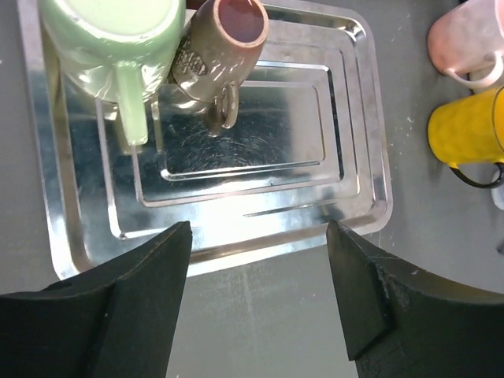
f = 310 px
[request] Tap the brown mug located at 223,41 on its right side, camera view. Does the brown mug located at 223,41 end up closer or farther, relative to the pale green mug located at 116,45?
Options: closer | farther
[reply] closer
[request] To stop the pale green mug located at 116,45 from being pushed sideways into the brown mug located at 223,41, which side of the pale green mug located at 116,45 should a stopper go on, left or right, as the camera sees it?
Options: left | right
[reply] right
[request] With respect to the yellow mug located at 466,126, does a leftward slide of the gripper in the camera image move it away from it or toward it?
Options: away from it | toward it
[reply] away from it
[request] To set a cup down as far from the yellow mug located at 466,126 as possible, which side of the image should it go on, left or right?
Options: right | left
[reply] left
